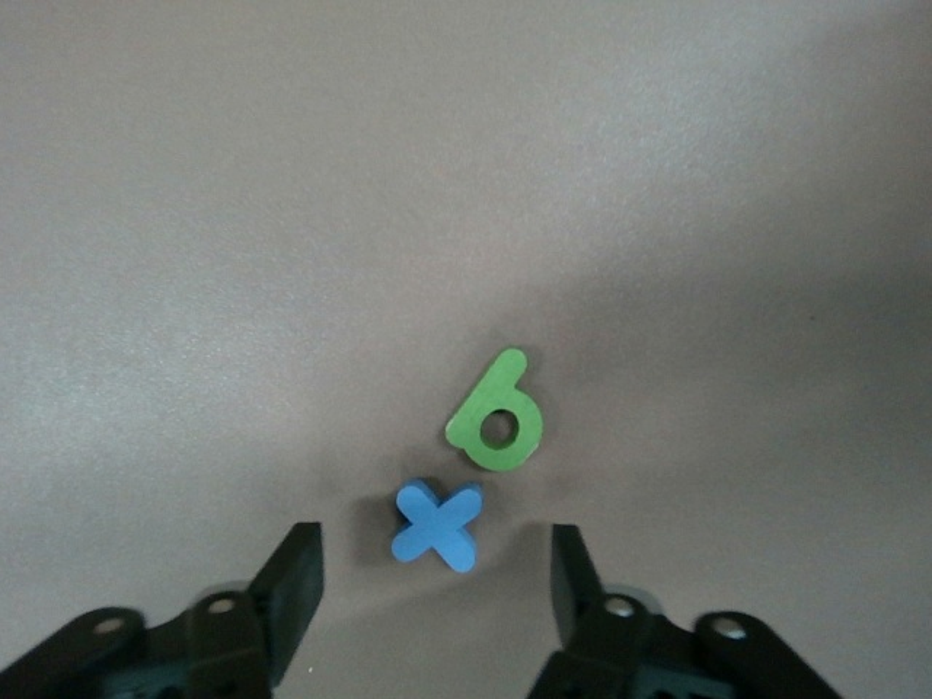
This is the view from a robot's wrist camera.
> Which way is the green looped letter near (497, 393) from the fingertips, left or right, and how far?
About 1.8 centimeters right, I think.
